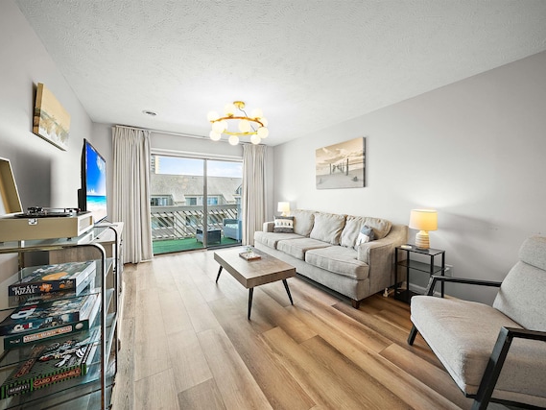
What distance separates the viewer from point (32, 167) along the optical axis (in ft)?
5.17

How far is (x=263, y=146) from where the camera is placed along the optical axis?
5246 mm

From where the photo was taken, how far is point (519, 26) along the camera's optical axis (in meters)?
1.62

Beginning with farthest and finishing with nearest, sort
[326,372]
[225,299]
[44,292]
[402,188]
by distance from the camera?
[402,188] > [225,299] > [326,372] > [44,292]

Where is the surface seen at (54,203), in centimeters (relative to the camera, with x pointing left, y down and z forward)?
(204, -2, 195)

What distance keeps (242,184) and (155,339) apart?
3.63 m

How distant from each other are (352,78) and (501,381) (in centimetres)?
257

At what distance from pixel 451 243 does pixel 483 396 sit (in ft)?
5.97

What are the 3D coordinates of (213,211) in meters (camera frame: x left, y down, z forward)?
(1.50, 0.16, 5.32)

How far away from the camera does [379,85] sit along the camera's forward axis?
97.5 inches

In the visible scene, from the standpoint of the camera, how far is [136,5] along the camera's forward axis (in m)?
1.38

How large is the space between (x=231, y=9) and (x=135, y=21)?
719mm

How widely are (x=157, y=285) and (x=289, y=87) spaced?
119 inches

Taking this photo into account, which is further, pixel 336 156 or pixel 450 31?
pixel 336 156

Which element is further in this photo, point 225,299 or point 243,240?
point 243,240

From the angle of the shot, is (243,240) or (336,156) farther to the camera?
(243,240)

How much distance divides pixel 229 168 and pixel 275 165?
1.16 metres

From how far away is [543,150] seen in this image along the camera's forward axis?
6.31ft

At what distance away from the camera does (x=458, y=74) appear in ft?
7.36

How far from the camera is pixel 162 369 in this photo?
149 cm

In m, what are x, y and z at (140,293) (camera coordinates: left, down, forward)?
(1.64, 1.09, 2.61)

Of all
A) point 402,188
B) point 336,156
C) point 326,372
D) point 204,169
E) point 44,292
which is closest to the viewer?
point 44,292

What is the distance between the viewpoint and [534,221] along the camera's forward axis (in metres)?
1.98
